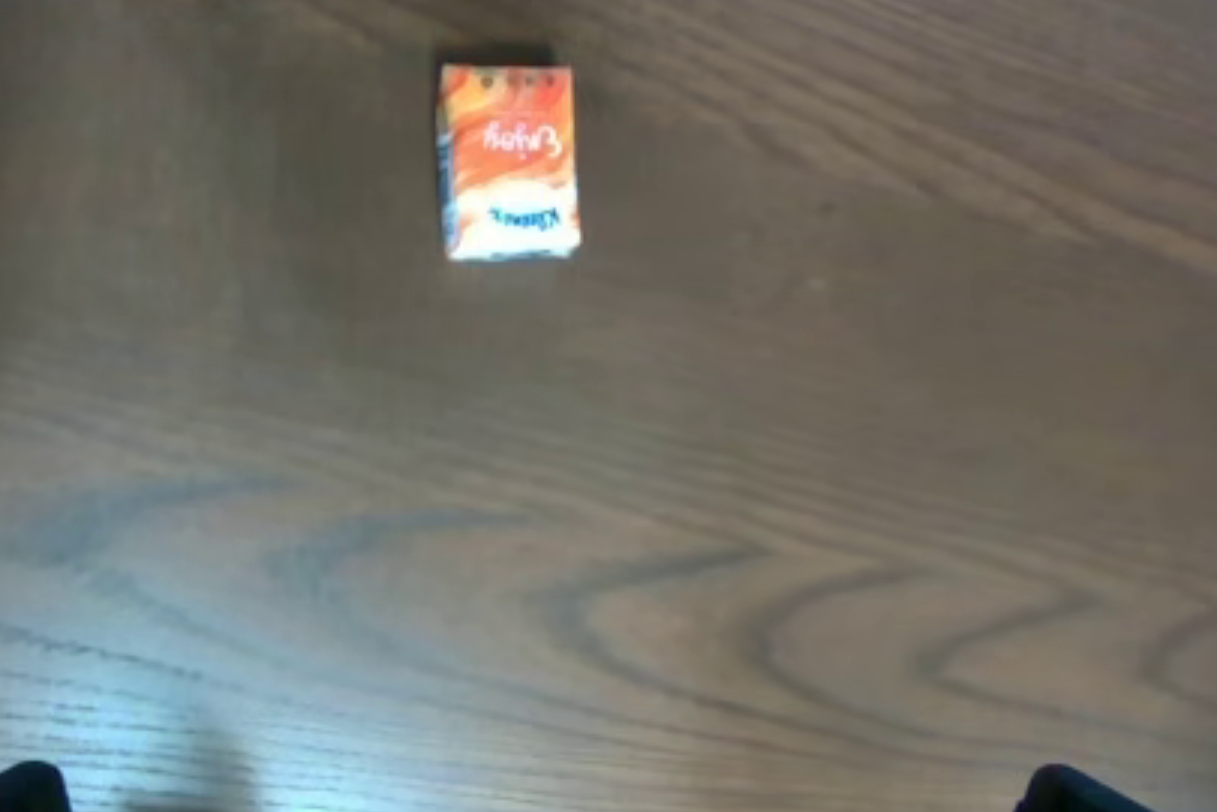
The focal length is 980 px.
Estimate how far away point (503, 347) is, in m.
0.424
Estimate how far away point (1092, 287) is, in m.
0.502
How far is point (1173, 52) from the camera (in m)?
0.513
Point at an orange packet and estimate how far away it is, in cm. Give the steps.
Pixel: (509, 172)
Endpoints: (503, 67), (512, 257)
Span in the image = √((512 - 503)² + (257 - 67)²) = 190 px
Actual span ≈ 7.6 cm
Distance = focal length × actual span / span in the image = 980 × 7.6 / 190 = 39.2 cm
